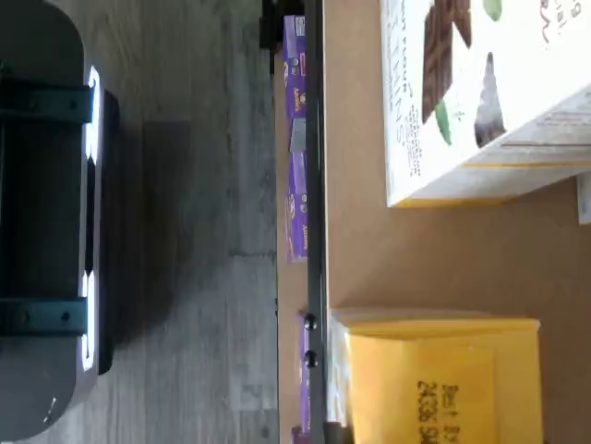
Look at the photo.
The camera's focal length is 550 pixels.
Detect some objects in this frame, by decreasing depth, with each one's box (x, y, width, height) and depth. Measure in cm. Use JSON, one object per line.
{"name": "purple box", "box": [283, 16, 23, 136], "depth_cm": 73.8}
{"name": "purple box", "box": [285, 152, 23, 111], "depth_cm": 73.0}
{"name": "purple box", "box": [298, 314, 13, 121], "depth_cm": 70.3}
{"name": "white box", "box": [381, 0, 210, 206], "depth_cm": 14.8}

